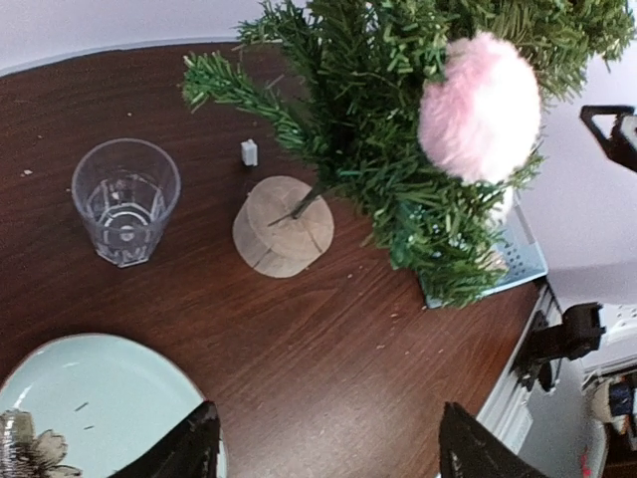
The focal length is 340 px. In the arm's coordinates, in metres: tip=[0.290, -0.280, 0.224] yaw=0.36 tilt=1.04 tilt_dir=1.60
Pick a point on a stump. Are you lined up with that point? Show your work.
Stump: pixel (284, 225)
Spot straight below the gripper: (209, 418)
Offset right in the image: about 0.036 m
Offset up in the image: about 0.178 m
Image right, in the arm's axes = (cos(yaw), sin(yaw)) = (cos(0.36), sin(0.36)) = (0.936, 0.352)
Image up, in the arm's axes = (-sin(yaw), cos(yaw)) = (-0.352, 0.936)
Move = offset right * image right + offset up * image up = 0.036 * (0.936, 0.352) + 0.178 * (-0.352, 0.936) = (-0.029, 0.179) m
New position = tip + move = (0.290, -0.280) + (-0.029, 0.179) = (0.261, -0.101) m
Length of the move = sqrt((-0.029)^2 + 0.179^2) = 0.181 m
Lined up (within 0.02 m)? 0.181 >= 0.02, so no
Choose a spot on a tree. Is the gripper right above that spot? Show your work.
Tree: pixel (388, 130)
Spot straight below the gripper: (209, 418)
Offset right in the image: about 0.036 m
Offset up in the image: about 0.151 m
Image right, in the arm's axes = (cos(yaw), sin(yaw)) = (cos(0.36), sin(0.36)) = (0.936, 0.352)
Image up, in the arm's axes = (-sin(yaw), cos(yaw)) = (-0.352, 0.936)
Move = offset right * image right + offset up * image up = 0.036 * (0.936, 0.352) + 0.151 * (-0.352, 0.936) = (-0.019, 0.154) m
New position = tip + move = (0.290, -0.280) + (-0.019, 0.154) = (0.271, -0.126) m
Length of the move = sqrt((-0.019)^2 + 0.154^2) = 0.155 m
Lined up (within 0.02 m)? 0.155 >= 0.02, so no
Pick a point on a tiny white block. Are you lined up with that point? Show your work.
Tiny white block: pixel (250, 151)
Spot straight below the gripper: (209, 418)
Offset right in the image: about -0.007 m, ignoring height (the point only appears right of the landing spot because of the viewpoint)
Offset up in the image: about 0.282 m
Image right, in the arm's axes = (cos(yaw), sin(yaw)) = (cos(0.36), sin(0.36)) = (0.936, 0.352)
Image up, in the arm's axes = (-sin(yaw), cos(yaw)) = (-0.352, 0.936)
Move = offset right * image right + offset up * image up = -0.007 * (0.936, 0.352) + 0.282 * (-0.352, 0.936) = (-0.106, 0.261) m
New position = tip + move = (0.290, -0.280) + (-0.106, 0.261) = (0.184, -0.019) m
Length of the move = sqrt((-0.106)^2 + 0.261^2) = 0.282 m
Lined up (within 0.02 m)? 0.282 >= 0.02, so no
